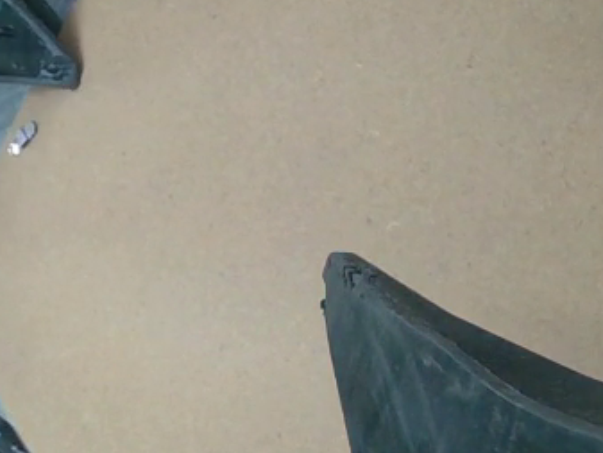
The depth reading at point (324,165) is 31.7 cm.
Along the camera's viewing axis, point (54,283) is 40.4 cm out.
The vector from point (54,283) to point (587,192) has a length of 26.1 cm.
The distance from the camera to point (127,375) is 37.5 cm.
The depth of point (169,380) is 36.2 cm.
